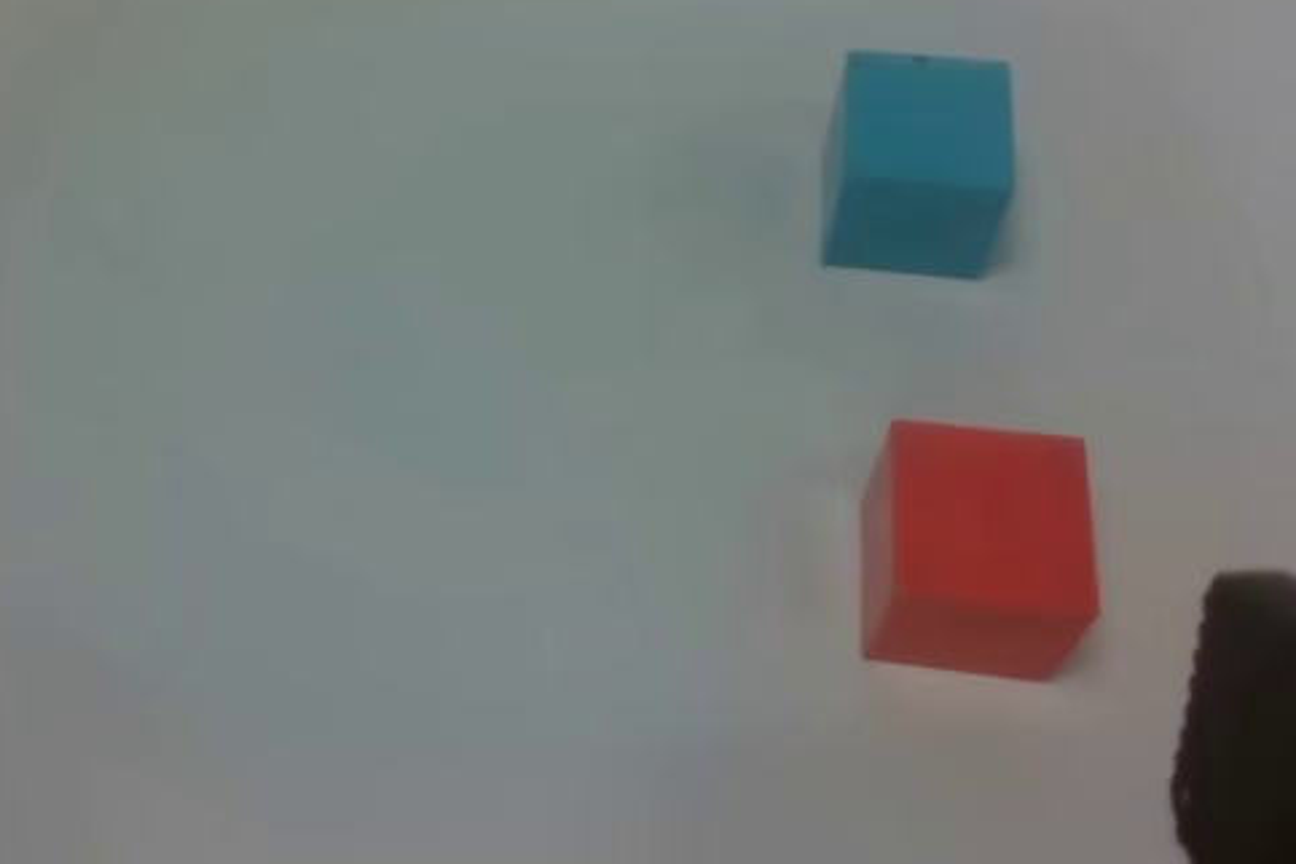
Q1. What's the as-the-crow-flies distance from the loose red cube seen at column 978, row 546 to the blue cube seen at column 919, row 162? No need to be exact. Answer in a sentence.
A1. A string stretched from the loose red cube seen at column 978, row 546 to the blue cube seen at column 919, row 162 would measure 10 centimeters.

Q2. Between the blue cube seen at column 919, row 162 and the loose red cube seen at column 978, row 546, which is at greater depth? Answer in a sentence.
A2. Depth comparison of the blue cube seen at column 919, row 162 and the loose red cube seen at column 978, row 546: the farther is the blue cube.

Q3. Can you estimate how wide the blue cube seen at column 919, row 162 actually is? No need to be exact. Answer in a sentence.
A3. The blue cube seen at column 919, row 162 measures 4 centimeters across.

